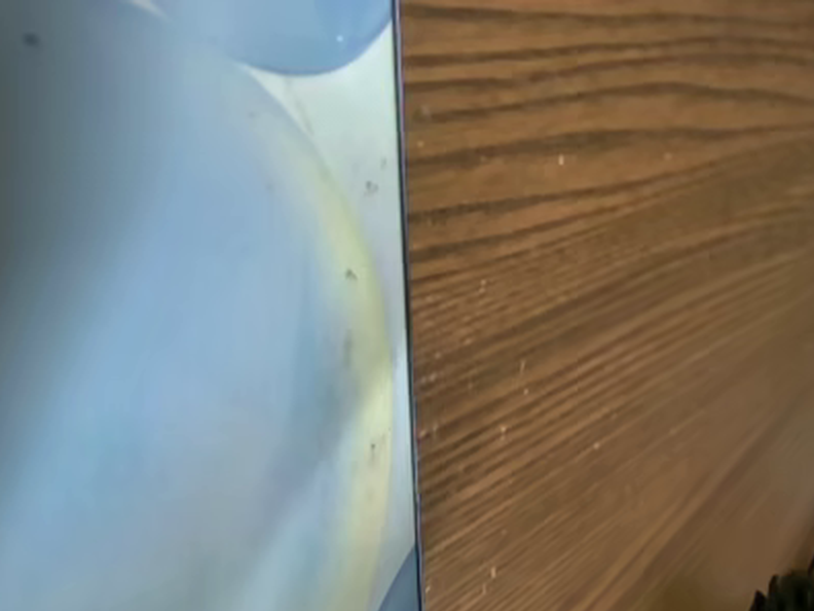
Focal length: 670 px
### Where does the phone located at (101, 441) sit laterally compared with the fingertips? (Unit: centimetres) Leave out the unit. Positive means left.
+4.0

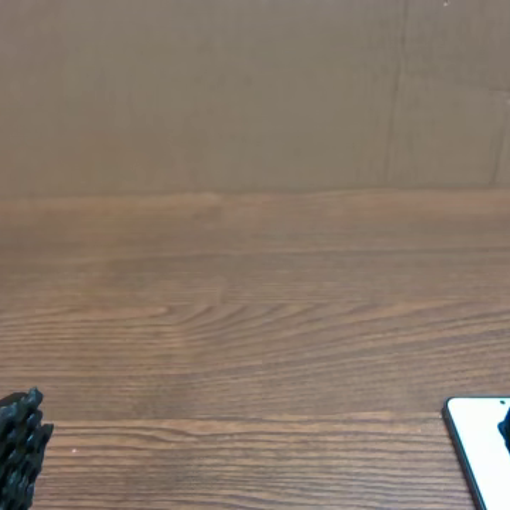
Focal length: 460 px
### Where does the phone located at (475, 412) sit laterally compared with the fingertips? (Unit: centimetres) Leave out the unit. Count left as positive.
-13.7

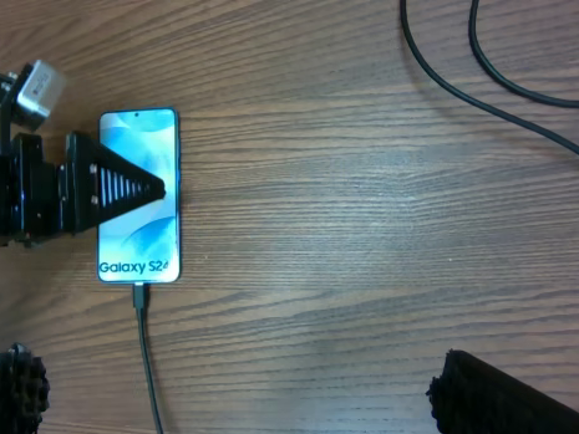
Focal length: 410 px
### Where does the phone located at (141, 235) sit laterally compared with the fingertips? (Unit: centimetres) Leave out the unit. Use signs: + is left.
+9.7

